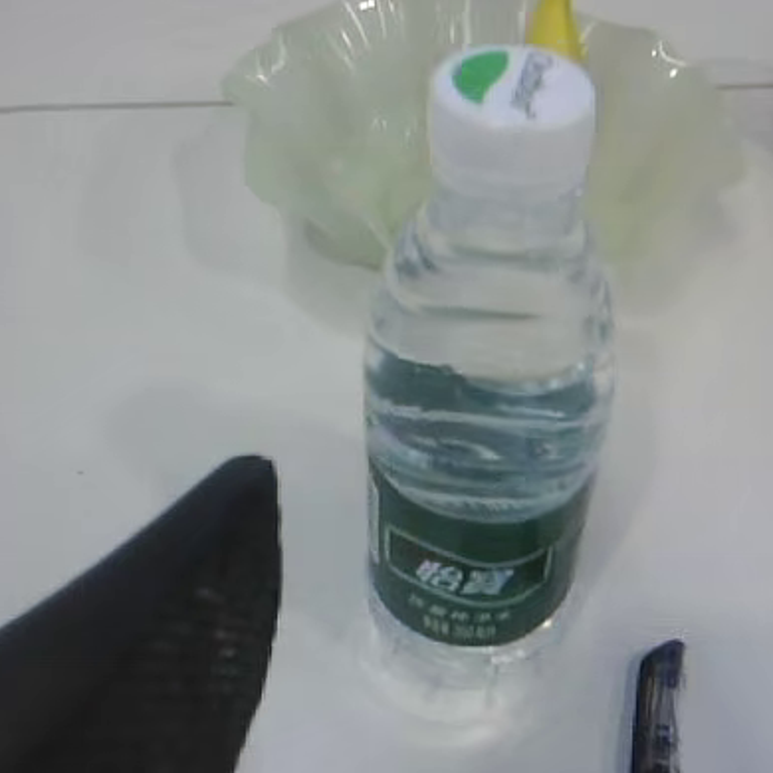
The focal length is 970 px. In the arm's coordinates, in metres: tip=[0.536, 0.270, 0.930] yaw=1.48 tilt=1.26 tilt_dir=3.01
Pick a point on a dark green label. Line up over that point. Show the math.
Dark green label: pixel (480, 559)
Going straight down, the gripper lands: below the image
Error right in the image ≈ -0.001 m
Error up in the image ≈ 0.062 m
Image right, in the arm's axes = (cos(yaw), sin(yaw)) = (cos(1.48), sin(1.48)) = (0.091, 0.996)
Image up, in the arm's axes = (-sin(yaw), cos(yaw)) = (-0.996, 0.091)
Move = error right * image right + error up * image up = -0.001 * (0.091, 0.996) + 0.062 * (-0.996, 0.091) = (-0.062, 0.005) m
Target = tip + move = (0.536, 0.270) + (-0.062, 0.005) = (0.474, 0.275) m
Length of the move = sqrt((-0.062)^2 + 0.005^2) = 0.062 m
Already lined up (within 0.02 m)? 0.062 >= 0.02, so no
